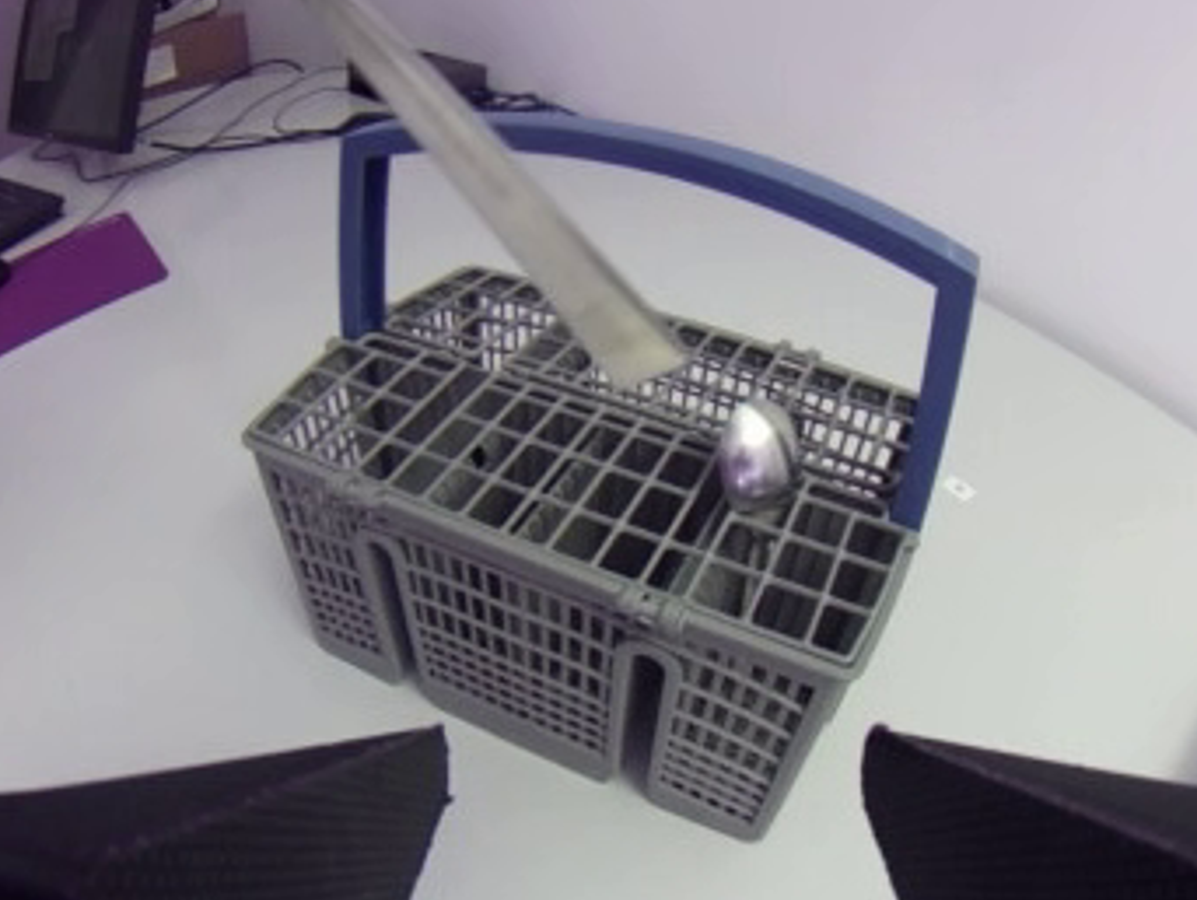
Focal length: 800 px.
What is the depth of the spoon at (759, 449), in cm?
23.5
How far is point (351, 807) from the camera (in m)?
0.076
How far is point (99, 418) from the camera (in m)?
0.432
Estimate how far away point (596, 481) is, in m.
0.241
